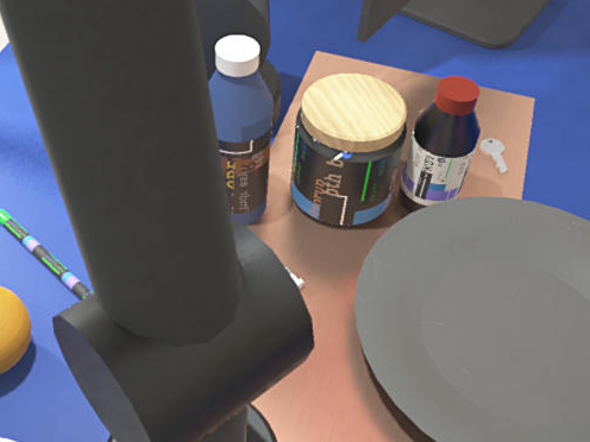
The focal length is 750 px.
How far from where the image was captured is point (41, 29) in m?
0.217

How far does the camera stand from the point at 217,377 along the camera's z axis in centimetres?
31.1

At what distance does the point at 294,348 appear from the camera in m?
0.338

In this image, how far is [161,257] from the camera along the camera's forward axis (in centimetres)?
27.3

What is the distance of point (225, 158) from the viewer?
21.98 inches

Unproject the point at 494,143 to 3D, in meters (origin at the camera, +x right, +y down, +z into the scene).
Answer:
(0.180, -0.071, 0.700)

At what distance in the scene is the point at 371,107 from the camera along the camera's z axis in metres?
0.576

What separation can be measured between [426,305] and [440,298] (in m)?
0.014

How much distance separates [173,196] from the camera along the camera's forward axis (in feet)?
0.854

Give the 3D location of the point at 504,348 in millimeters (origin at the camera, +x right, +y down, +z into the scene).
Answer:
(149, 91, 553)

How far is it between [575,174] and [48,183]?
0.461 metres

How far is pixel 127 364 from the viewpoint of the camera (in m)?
0.293

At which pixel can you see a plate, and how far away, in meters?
(533, 343), 0.557 meters

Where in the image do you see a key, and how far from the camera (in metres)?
(494, 152), 0.691 metres

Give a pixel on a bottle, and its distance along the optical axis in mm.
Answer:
[441,145], 576 mm
